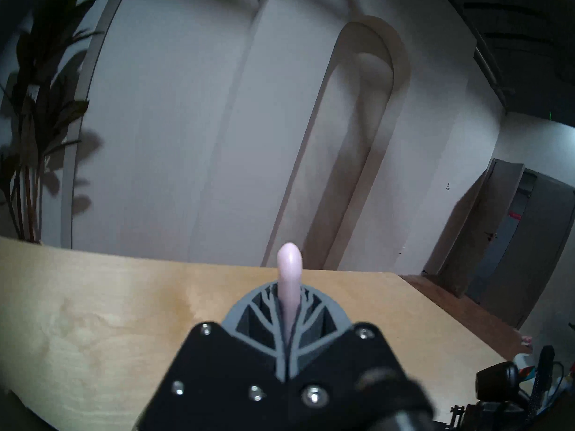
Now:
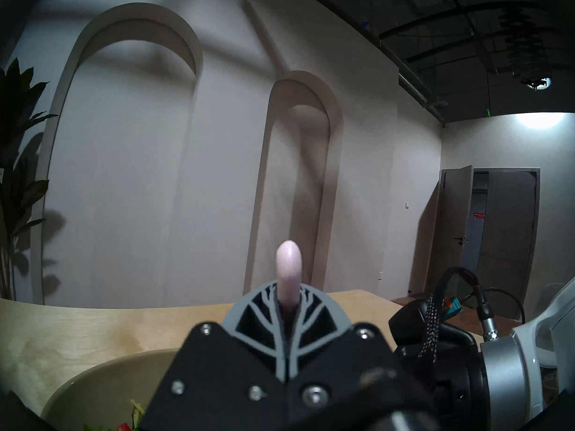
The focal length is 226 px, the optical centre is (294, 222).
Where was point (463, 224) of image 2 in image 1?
[497, 221]
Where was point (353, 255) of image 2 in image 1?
[381, 225]
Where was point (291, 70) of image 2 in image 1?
[366, 14]
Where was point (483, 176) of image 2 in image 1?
[531, 179]
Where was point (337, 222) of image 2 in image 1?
[375, 189]
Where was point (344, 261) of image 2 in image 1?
[371, 229]
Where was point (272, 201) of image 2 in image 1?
[314, 154]
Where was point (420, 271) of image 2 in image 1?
[440, 255]
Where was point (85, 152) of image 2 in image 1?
[130, 71]
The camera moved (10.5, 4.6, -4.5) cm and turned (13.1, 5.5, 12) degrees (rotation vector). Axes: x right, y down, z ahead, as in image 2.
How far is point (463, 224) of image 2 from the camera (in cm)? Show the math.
In image 1: (497, 221)
Lens distortion: too large to triangulate
Depth ≈ 339.3 cm
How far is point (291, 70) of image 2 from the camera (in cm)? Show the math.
In image 1: (366, 14)
Lens distortion: too large to triangulate
Depth ≈ 181.2 cm
